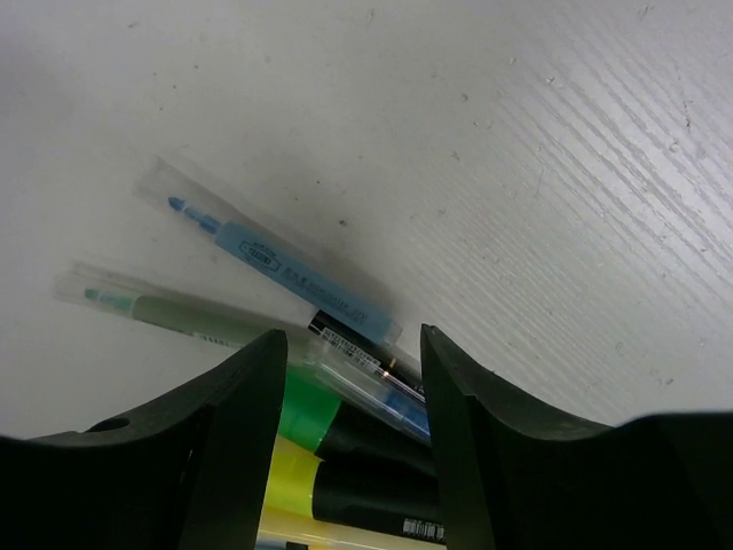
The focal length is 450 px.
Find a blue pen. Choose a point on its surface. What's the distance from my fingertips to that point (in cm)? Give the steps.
Where the fingertips would meet: at (352, 337), depth ≈ 14.9 cm
Blue pen: at (245, 243), depth ≈ 17.6 cm
Ahead = object depth - fingertip depth = 17.6 - 14.9 = 2.7 cm
Right of the fingertips ≈ -4.3 cm
Down from the fingertips ≈ -3.3 cm
Straight-line distance = √(ahead² + right² + down²) = √(2.7² + (-4.3)² + (-3.3)²) = 6.1 cm
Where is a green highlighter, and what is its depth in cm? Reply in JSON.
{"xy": [318, 423], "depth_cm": 17.8}
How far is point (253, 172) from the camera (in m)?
0.177
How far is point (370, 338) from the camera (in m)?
0.177
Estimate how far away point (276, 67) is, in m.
0.167
